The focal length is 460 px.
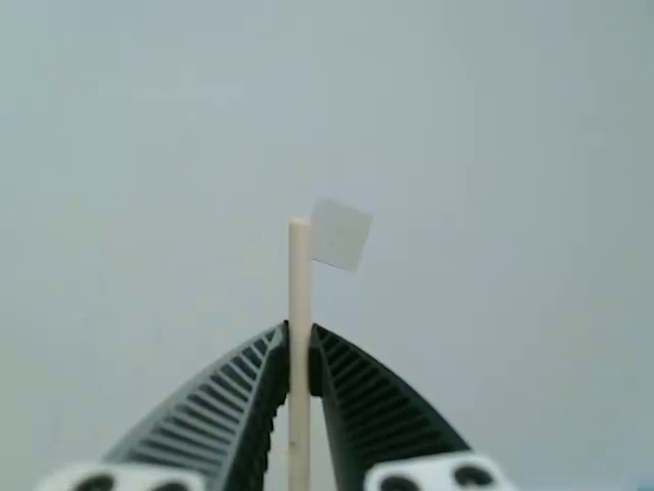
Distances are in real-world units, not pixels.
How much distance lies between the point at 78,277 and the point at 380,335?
9.87 inches

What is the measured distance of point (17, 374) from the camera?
1.071 ft

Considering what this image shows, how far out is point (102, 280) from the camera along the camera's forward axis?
0.339 m

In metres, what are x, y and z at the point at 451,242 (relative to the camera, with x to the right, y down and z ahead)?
(0.115, -0.004, 0.431)

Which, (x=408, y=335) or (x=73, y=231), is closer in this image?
(x=73, y=231)

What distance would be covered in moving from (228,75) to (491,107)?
0.238m

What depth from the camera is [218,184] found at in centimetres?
36.0

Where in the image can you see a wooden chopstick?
[298, 276]

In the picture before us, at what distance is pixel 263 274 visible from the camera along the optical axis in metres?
0.379

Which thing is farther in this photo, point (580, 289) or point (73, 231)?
point (580, 289)

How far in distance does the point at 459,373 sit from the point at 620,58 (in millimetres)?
350

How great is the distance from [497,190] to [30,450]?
0.439 metres

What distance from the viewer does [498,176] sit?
437mm

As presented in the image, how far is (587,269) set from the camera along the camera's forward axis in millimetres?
479

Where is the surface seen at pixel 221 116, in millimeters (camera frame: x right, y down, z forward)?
(-82, -101, 356)

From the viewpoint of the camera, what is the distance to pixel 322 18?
1.237ft

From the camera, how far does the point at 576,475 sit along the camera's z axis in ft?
1.677
